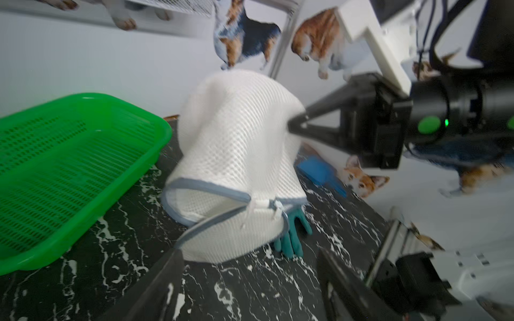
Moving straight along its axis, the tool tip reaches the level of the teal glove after 229mm.
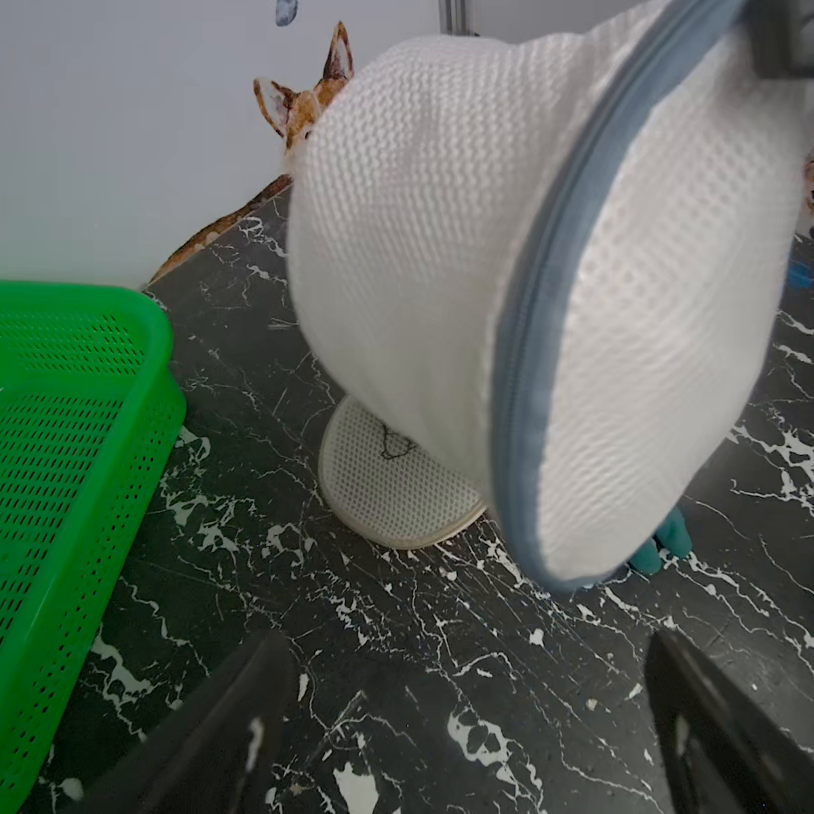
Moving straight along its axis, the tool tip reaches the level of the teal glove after 200mm.
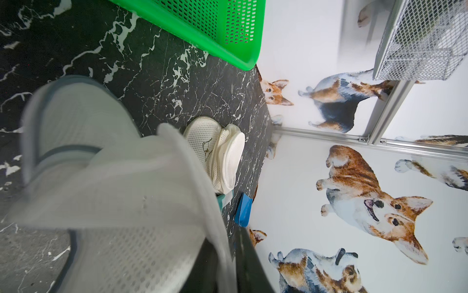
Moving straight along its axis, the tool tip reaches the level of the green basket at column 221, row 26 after 409mm.
